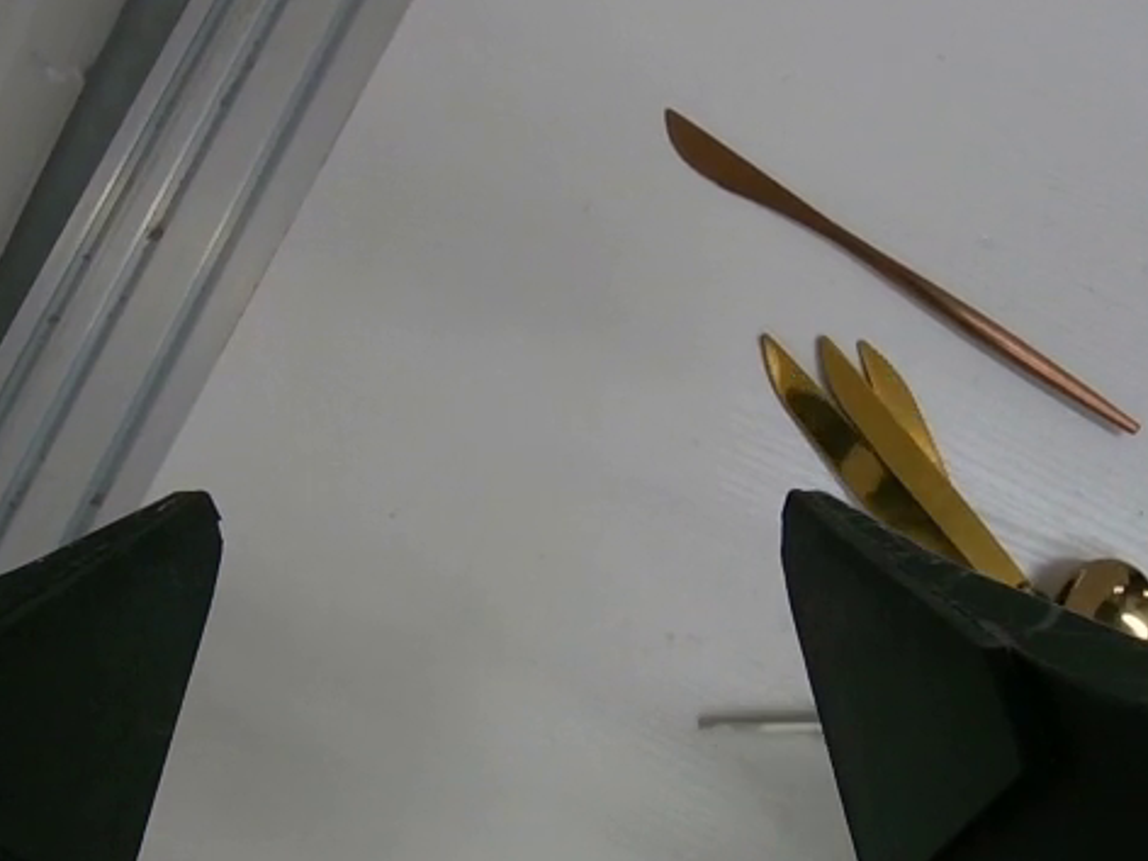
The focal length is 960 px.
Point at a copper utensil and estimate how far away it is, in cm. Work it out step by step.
Location: (713, 161)
Endpoints: (666, 128), (1127, 432)
Span in pixels = √((1127 − 666)² + (432 − 128)²) = 552 px
Real span ≈ 20.6 cm
Distance from the camera = focal length × real span / span in pixels = 960 × 20.6 / 552 = 35.8 cm
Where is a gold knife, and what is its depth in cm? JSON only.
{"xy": [942, 504], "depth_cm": 34.3}
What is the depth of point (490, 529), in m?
0.350
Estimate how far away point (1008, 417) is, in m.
0.354
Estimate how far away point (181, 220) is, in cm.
39.2
